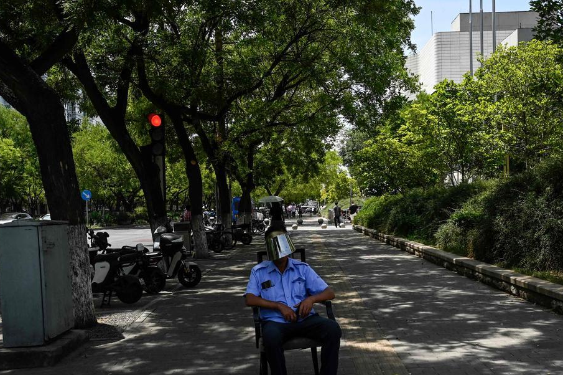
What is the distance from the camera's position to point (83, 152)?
169 feet

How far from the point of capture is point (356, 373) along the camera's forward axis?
535 centimetres

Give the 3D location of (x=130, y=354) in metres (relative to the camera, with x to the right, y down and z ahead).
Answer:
(-1.56, 1.72, 6.39)

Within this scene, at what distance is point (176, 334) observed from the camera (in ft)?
23.9

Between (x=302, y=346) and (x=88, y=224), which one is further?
(x=88, y=224)

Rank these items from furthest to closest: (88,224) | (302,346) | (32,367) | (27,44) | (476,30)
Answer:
(476,30) > (88,224) > (27,44) > (32,367) > (302,346)

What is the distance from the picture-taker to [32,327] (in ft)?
20.2

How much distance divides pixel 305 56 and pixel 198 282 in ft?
31.7

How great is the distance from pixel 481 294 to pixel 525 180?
286 centimetres

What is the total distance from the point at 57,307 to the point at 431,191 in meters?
16.0

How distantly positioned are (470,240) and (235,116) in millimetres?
12675

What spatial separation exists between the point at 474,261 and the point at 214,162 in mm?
11665

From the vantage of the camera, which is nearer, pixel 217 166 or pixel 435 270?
pixel 435 270

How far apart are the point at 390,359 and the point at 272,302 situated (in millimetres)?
1570

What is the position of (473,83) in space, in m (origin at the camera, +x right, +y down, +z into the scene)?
(6.87, -3.73, 21.83)

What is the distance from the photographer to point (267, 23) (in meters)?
16.2

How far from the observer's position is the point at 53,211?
759 centimetres

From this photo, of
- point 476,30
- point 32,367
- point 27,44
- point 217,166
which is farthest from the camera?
point 476,30

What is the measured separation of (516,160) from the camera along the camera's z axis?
2039 centimetres

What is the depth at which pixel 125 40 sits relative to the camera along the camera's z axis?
14.6 meters

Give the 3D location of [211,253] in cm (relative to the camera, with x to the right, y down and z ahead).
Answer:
(-236, 222, 2078)

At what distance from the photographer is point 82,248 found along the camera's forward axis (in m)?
7.55
